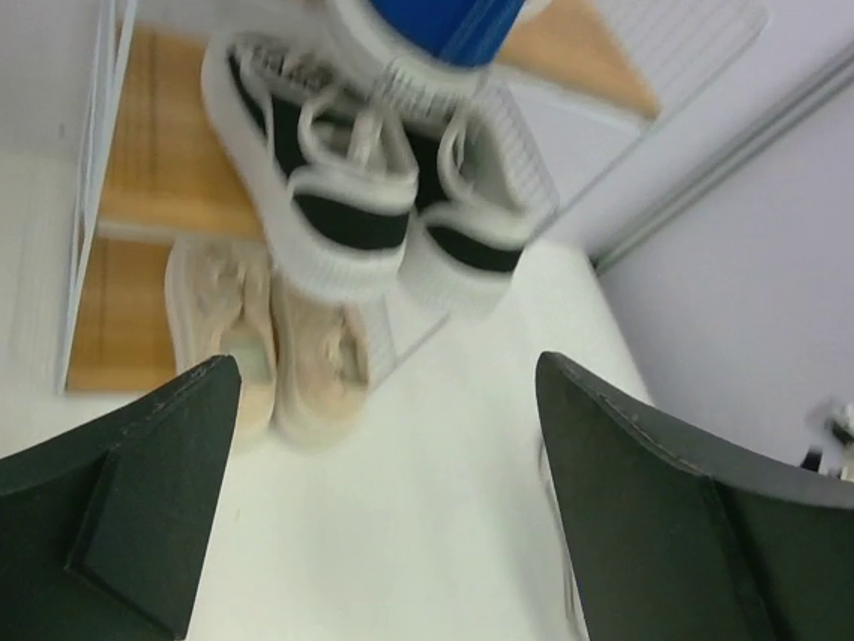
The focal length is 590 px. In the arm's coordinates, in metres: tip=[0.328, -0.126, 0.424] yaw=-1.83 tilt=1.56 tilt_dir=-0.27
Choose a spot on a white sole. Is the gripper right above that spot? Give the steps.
White sole: at (332, 273)
Going straight down, the gripper lands at: (130, 629)
Error right in the image ~ 0.030 m
Error up in the image ~ 0.143 m
Image right, in the arm's axes = (cos(yaw), sin(yaw)) = (cos(-1.83), sin(-1.83)) = (-0.256, -0.967)
Image up, in the arm's axes = (-sin(yaw), cos(yaw)) = (0.967, -0.256)
Move = error right * image right + error up * image up = 0.030 * (-0.256, -0.967) + 0.143 * (0.967, -0.256) = (0.131, -0.066) m
New position = tip + move = (0.328, -0.126) + (0.131, -0.066) = (0.459, -0.192) m
Distance to move = sqrt(0.131**2 + (-0.066)**2) = 0.147 m
Lined up (within 0.02 m)? 0.147 >= 0.02, so no
